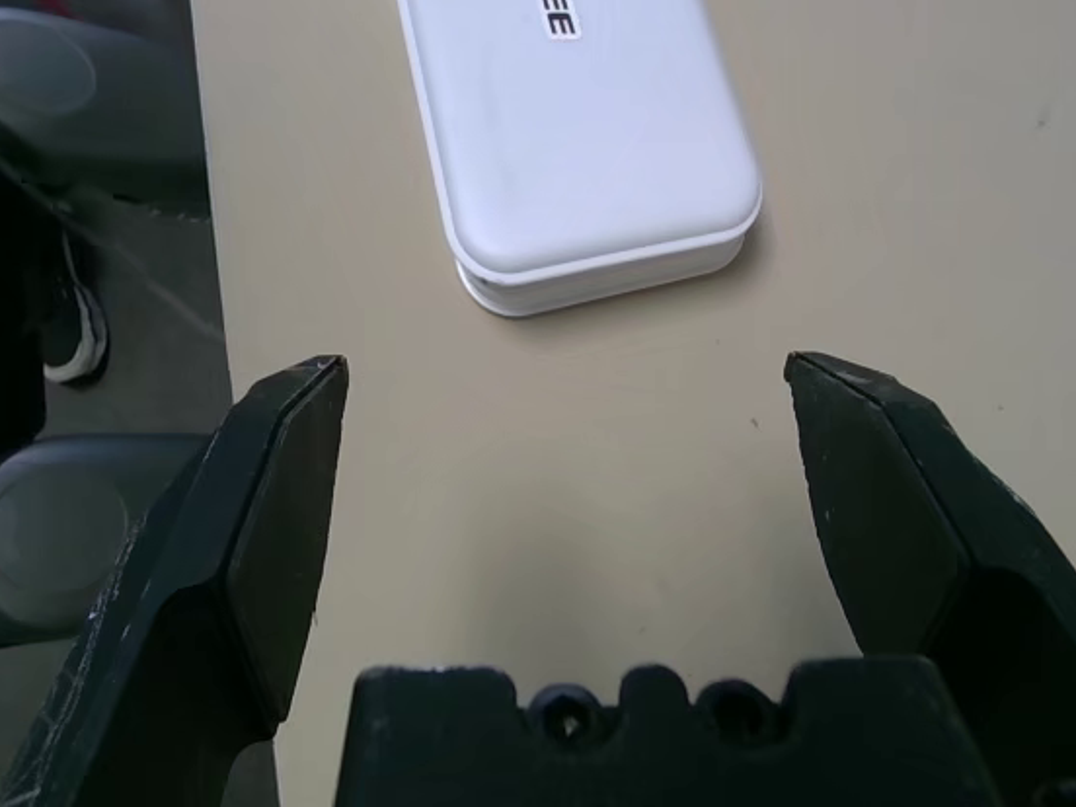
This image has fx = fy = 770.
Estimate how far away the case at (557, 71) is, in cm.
22.4
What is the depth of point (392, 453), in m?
0.216
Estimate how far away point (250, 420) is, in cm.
9.6
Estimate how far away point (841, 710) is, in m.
0.059
